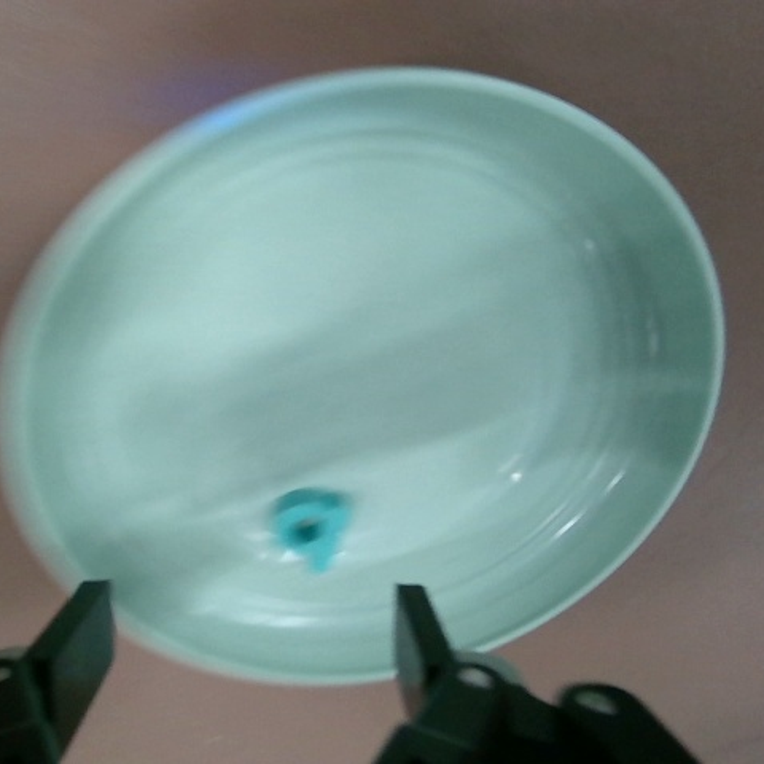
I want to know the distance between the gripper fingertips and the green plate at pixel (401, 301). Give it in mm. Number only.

93

